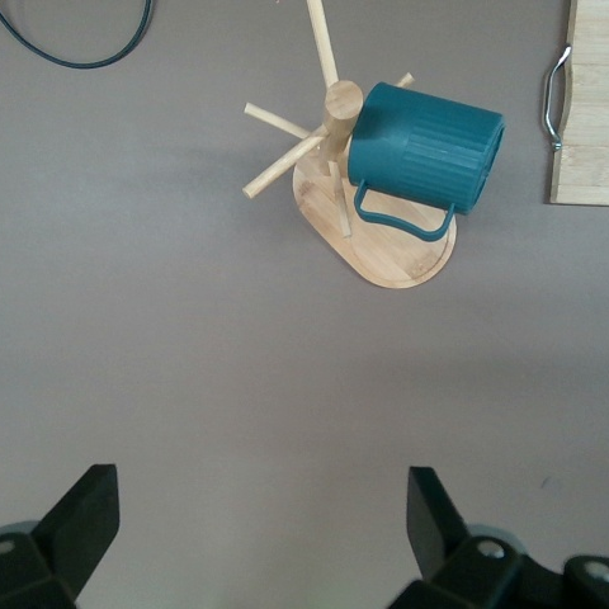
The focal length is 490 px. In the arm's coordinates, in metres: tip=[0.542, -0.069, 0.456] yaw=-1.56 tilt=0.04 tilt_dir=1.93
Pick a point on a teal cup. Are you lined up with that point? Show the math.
Teal cup: pixel (423, 149)
Going straight down, the gripper lands at: (299, 321)
Gap right in the picture ≈ 0.098 m
Gap up in the picture ≈ 0.156 m
Picture right, in the arm's axes = (cos(yaw), sin(yaw)) = (cos(-1.56), sin(-1.56)) = (0.011, -1.000)
Picture up, in the arm's axes = (-sin(yaw), cos(yaw)) = (1.000, 0.011)
Move = gap right × picture right + gap up × picture up = 0.098 × (0.011, -1.000) + 0.156 × (1.000, 0.011) = (0.157, -0.096) m
Goal = tip + move = (0.542, -0.069) + (0.157, -0.096) = (0.699, -0.165) m
Length of the move = √(0.157² + (-0.096)²) = 0.184 m
Lined up (within 0.02 m)? 0.184 ≥ 0.02, so no
